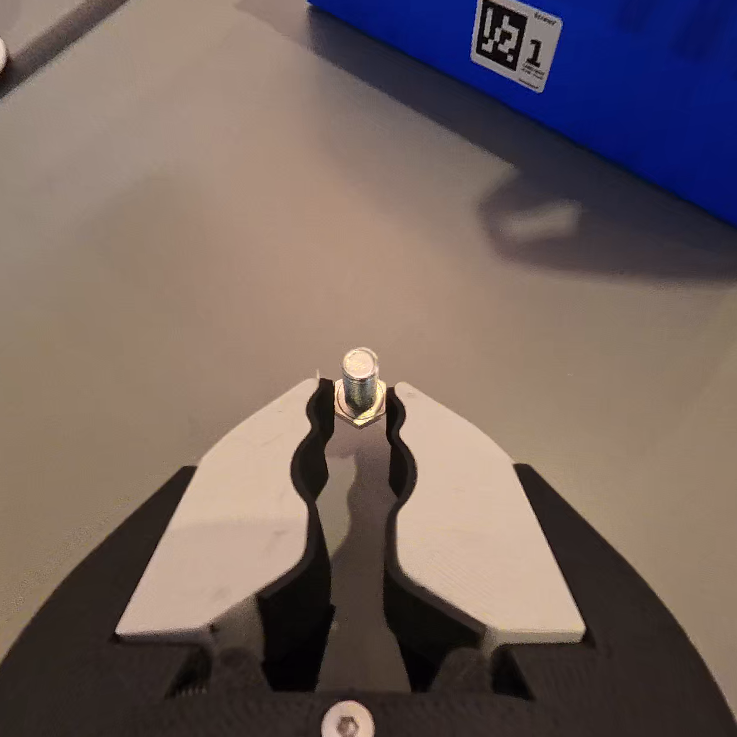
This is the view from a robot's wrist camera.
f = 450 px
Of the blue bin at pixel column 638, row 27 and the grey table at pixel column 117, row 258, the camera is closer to the blue bin.
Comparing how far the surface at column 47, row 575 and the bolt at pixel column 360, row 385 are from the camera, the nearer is the bolt at pixel column 360, row 385.
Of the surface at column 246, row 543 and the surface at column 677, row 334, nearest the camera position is the surface at column 246, row 543.
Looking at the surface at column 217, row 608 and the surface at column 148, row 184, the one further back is the surface at column 148, row 184.
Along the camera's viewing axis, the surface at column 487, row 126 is 24.0 cm out.
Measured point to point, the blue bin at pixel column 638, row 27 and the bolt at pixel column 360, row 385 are 17.1 cm apart.
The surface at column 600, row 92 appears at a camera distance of 20.5 cm.
